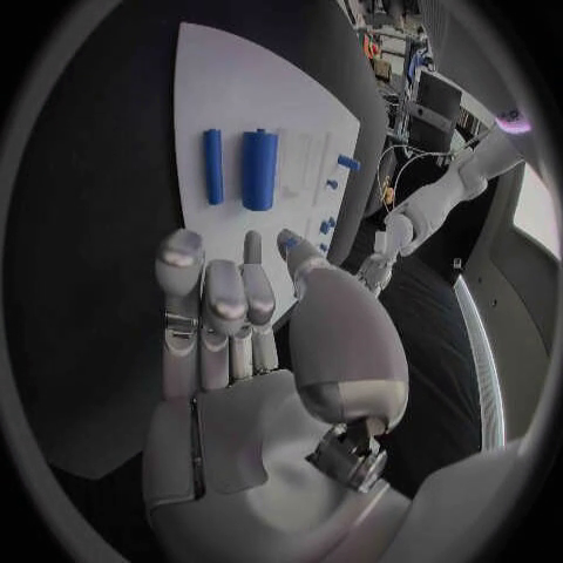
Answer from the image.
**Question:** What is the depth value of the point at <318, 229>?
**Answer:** 33.6 centimeters

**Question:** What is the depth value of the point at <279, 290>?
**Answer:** 32.4 centimeters

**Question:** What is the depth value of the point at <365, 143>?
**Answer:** 34.9 centimeters

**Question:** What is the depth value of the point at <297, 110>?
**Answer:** 15.0 centimeters

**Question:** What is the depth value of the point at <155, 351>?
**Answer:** 15.0 centimeters

